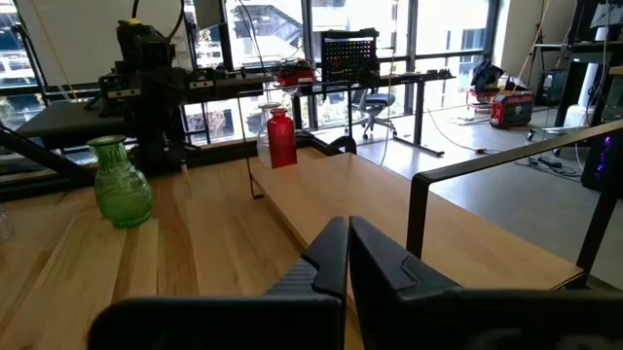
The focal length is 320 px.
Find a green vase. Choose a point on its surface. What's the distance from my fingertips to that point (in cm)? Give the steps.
Where the fingertips would meet: pixel (348, 229), depth ~ 10.9 cm
Green vase: pixel (122, 185), depth ~ 45.9 cm
Ahead = object depth - fingertip depth = 45.9 - 10.9 = 35.0 cm
Right of the fingertips ~ -29.7 cm
Down from the fingertips ~ -0.4 cm
Distance = sqrt(ahead**2 + right**2 + down**2) = sqrt(35.0**2 + (-29.7)**2 + (-0.4)**2) = 45.9 cm
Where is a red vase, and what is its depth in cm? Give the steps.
Position in the image: (282, 144)
Opposite edges: (269, 138), (294, 136)
Size in pixels = sqrt((294 - 269)**2 + (138 - 136)**2) = 25 px
True size ~ 4.8 cm
Depth = focal length * true size / size in pixels = 320 * 4.8 / 25 = 61.4 cm
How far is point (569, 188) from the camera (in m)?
2.425
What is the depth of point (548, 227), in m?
1.950
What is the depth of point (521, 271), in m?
0.281
